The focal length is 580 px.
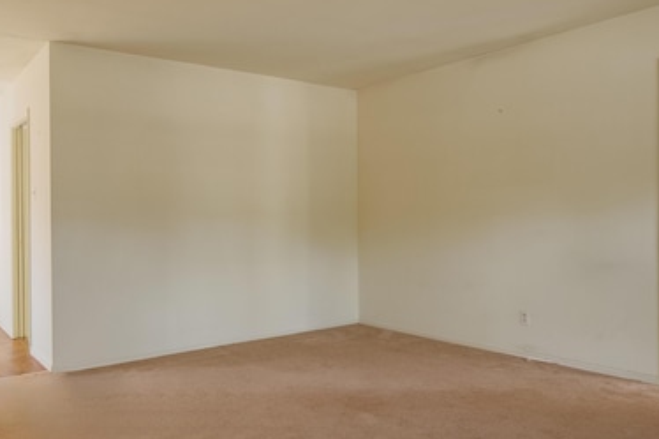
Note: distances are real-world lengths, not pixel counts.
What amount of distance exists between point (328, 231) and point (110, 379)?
2.60 m

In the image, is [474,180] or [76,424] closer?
[76,424]

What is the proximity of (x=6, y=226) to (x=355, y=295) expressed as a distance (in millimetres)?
3686

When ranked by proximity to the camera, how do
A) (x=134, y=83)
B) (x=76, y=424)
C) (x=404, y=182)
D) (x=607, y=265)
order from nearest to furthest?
(x=76, y=424)
(x=607, y=265)
(x=134, y=83)
(x=404, y=182)

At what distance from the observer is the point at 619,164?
394cm

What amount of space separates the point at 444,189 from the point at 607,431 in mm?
2606

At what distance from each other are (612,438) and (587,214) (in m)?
1.71

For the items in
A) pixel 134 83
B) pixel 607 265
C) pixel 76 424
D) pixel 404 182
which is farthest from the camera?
pixel 404 182

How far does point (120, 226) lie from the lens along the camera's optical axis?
4.70m

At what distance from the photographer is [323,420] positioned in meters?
3.31

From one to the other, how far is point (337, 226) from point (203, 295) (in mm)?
1627

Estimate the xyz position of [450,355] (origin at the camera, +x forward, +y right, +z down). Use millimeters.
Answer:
(4722, 996, 1112)

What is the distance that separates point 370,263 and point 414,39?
8.19ft

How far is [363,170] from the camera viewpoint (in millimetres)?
6137

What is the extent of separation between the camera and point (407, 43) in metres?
4.47

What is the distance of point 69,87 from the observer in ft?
14.6

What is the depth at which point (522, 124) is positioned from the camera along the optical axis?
4548 millimetres

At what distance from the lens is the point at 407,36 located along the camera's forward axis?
169 inches

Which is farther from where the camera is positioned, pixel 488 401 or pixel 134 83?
pixel 134 83

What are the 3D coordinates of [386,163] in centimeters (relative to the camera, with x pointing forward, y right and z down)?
(583, 59, -58)

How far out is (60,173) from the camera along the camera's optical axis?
4.41 metres

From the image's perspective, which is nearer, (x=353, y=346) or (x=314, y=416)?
(x=314, y=416)

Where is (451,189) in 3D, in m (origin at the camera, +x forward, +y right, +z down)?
(5.13, 1.10, -0.27)
